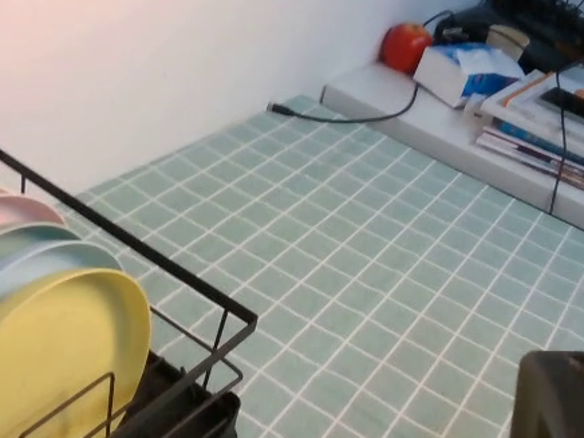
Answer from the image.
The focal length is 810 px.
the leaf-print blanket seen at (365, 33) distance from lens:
Not in the image.
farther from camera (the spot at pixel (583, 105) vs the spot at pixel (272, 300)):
The spot at pixel (583, 105).
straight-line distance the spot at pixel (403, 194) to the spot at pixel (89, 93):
16.3 in.
